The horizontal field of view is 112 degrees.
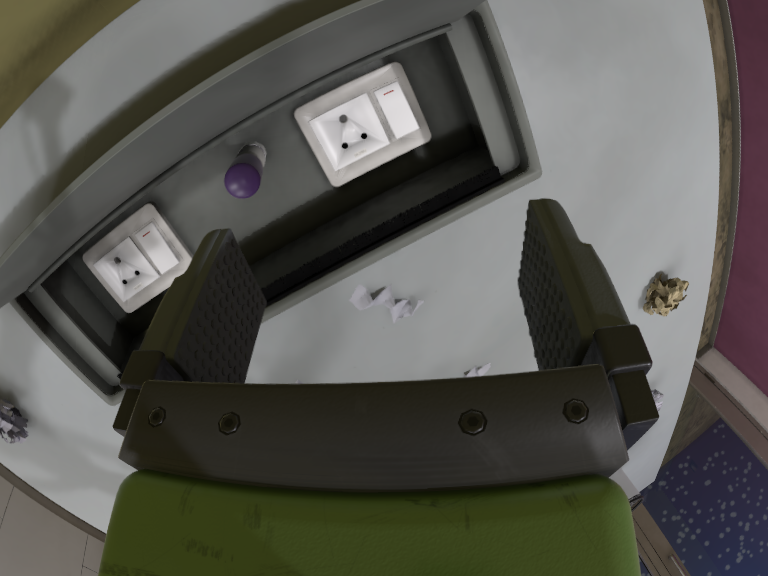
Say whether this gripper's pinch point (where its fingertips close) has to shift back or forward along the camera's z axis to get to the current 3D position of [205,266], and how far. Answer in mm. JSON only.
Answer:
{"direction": "back", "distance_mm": 21}

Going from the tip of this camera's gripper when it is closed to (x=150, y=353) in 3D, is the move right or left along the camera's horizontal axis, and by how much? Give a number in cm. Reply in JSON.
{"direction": "left", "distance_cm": 5.8}

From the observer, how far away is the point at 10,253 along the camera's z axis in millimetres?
116

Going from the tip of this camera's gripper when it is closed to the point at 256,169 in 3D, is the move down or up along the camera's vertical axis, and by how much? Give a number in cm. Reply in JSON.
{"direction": "up", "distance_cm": 6.7}

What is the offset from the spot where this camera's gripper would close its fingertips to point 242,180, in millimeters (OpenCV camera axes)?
(-92, -60, 111)

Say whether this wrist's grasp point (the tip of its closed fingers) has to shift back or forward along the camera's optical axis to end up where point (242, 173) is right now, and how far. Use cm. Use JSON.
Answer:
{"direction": "forward", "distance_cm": 10.8}

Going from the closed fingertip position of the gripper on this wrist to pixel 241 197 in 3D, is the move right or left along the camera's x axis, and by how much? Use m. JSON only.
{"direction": "left", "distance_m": 0.094}

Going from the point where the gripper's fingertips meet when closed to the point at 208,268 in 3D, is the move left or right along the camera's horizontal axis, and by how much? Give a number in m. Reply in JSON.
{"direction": "left", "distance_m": 0.051}

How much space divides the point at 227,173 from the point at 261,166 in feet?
0.111

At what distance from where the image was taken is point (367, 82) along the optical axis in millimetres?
307

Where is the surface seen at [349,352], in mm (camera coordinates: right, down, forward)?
(-30, 56, 337)

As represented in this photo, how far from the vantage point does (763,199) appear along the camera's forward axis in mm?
1221

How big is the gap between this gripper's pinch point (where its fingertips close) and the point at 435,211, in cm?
17.2

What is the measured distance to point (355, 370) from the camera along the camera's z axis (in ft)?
1.146

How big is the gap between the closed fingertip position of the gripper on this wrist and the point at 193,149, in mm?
164

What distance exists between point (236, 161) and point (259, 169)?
0.017 metres

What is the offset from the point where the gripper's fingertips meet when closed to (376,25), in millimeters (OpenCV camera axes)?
(-2, -104, 15)

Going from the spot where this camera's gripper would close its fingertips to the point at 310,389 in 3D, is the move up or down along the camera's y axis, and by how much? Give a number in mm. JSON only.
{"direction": "down", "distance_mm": 29}

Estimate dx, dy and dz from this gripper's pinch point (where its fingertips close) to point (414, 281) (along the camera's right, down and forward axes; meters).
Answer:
(0.026, 0.006, 0.185)

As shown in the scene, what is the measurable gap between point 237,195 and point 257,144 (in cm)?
9.0
